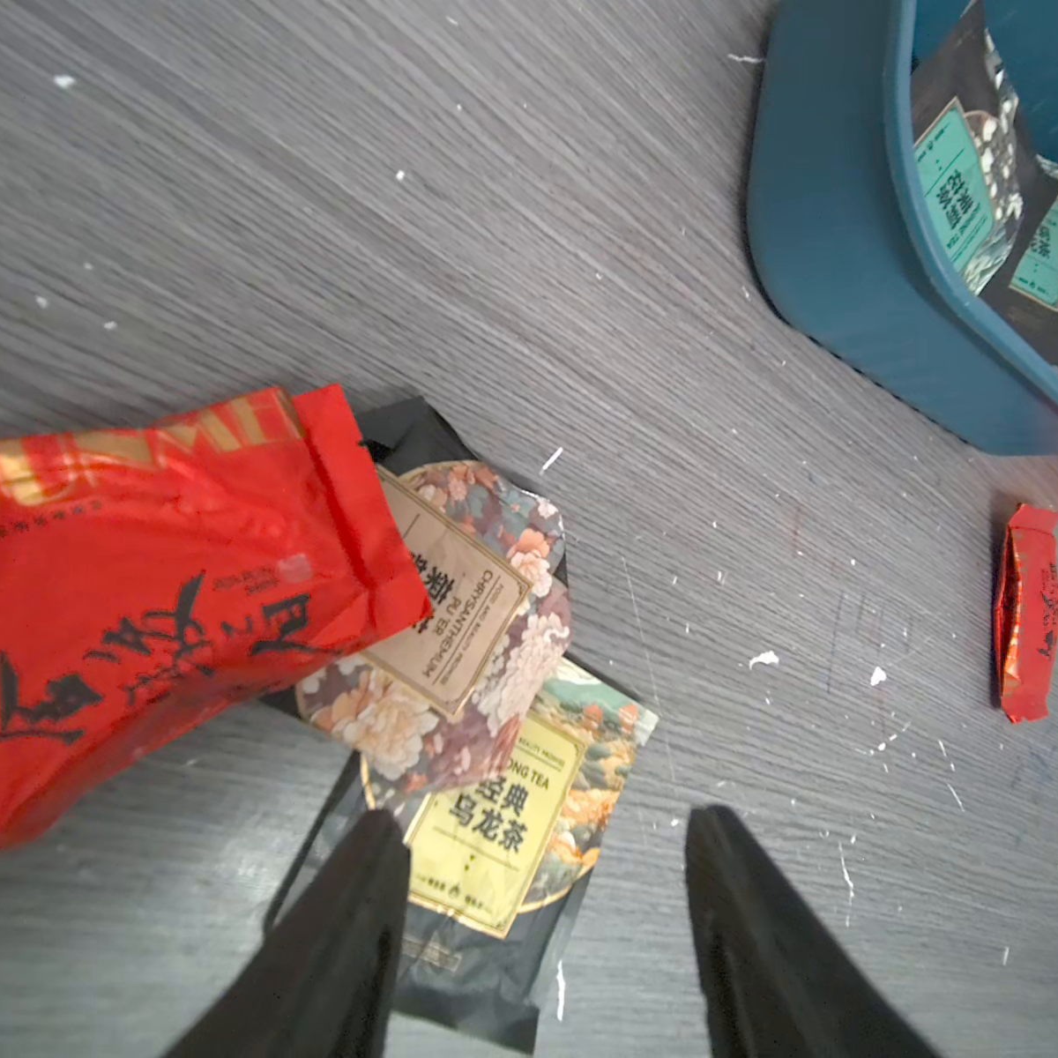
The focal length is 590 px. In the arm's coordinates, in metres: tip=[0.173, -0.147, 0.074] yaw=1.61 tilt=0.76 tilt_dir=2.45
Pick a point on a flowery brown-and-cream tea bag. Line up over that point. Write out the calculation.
Flowery brown-and-cream tea bag: pixel (428, 699)
Where the gripper would land: (407, 754)
Offset right in the image ≈ 0.005 m
Offset up in the image ≈ 0.012 m
Image right, in the arm's axes = (cos(yaw), sin(yaw)) = (cos(1.61), sin(1.61)) = (-0.039, 0.999)
Image up, in the arm's axes = (-sin(yaw), cos(yaw)) = (-0.999, -0.039)
Move = offset right * image right + offset up * image up = 0.005 * (-0.039, 0.999) + 0.012 * (-0.999, -0.039) = (-0.012, 0.005) m
Goal = tip + move = (0.173, -0.147) + (-0.012, 0.005) = (0.161, -0.142) m
Distance to move = sqrt((-0.012)^2 + 0.005^2) = 0.013 m
Lined up to begin with (within 0.02 m)? 0.013 < 0.02, so yes
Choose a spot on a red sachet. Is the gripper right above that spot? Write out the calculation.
Red sachet: pixel (40, 597)
Where the gripper would land: (407, 754)
Offset right in the image ≈ -0.067 m
Offset up in the image ≈ 0.039 m
Image right, in the arm's axes = (cos(yaw), sin(yaw)) = (cos(1.61), sin(1.61)) = (-0.039, 0.999)
Image up, in the arm's axes = (-sin(yaw), cos(yaw)) = (-0.999, -0.039)
Move = offset right * image right + offset up * image up = -0.067 * (-0.039, 0.999) + 0.039 * (-0.999, -0.039) = (-0.036, -0.068) m
Goal = tip + move = (0.173, -0.147) + (-0.036, -0.068) = (0.137, -0.215) m
Distance to move = sqrt((-0.036)^2 + (-0.068)^2) = 0.077 m
Lined up (within 0.02 m)? 0.077 >= 0.02, so no
